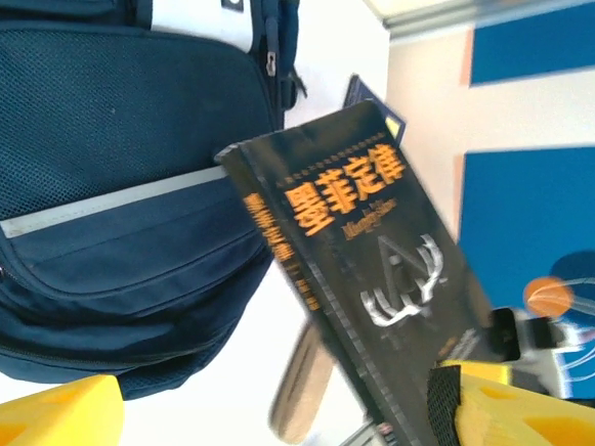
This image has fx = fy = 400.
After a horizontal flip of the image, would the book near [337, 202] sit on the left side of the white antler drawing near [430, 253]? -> No.
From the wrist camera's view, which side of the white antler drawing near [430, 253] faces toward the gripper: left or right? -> Left.
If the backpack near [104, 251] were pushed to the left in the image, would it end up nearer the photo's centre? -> No.
